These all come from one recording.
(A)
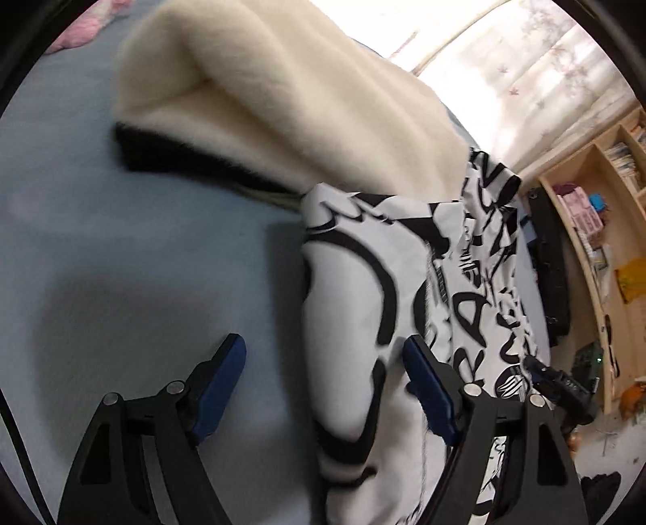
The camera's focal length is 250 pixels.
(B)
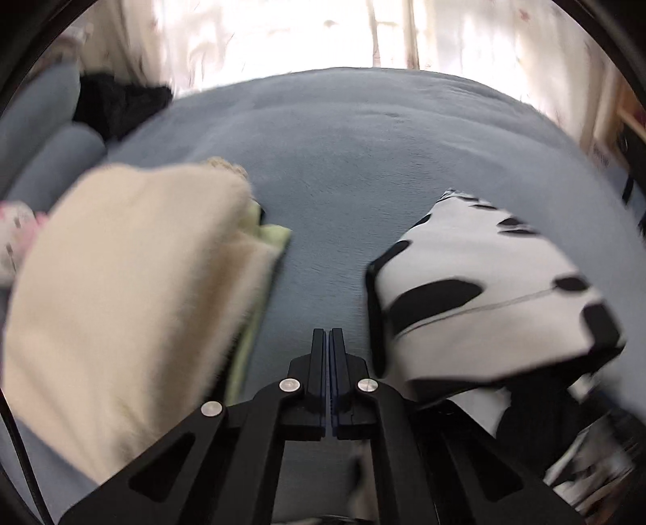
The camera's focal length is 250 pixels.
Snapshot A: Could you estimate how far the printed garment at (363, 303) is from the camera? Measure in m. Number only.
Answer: 0.099
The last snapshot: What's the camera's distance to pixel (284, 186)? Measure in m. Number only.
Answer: 0.251
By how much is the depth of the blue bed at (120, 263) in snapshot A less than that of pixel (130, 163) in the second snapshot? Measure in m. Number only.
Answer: 0.274
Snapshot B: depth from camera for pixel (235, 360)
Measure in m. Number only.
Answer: 0.156
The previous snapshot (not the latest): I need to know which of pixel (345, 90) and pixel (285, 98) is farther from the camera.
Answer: pixel (345, 90)
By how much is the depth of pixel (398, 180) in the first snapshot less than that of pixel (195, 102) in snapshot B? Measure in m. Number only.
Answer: 0.377
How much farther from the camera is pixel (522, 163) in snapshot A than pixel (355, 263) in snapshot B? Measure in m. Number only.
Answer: 0.723
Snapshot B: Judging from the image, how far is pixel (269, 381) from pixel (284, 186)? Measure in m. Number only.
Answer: 0.190
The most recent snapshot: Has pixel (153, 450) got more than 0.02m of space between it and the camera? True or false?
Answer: True.
